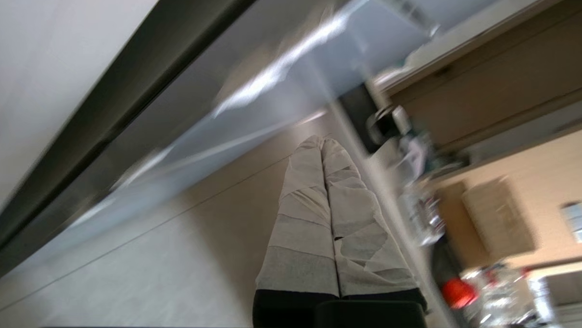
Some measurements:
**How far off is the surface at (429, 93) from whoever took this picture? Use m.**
2.43 m

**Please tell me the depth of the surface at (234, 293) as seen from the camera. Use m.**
1.44 m

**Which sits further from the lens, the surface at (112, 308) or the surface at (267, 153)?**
The surface at (267, 153)

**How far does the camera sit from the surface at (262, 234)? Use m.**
1.71 m

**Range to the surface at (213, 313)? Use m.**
1.32 m

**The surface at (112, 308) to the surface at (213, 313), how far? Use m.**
0.40 m

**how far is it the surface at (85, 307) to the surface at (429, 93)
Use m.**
2.46 m

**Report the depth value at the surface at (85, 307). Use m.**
1.02 m

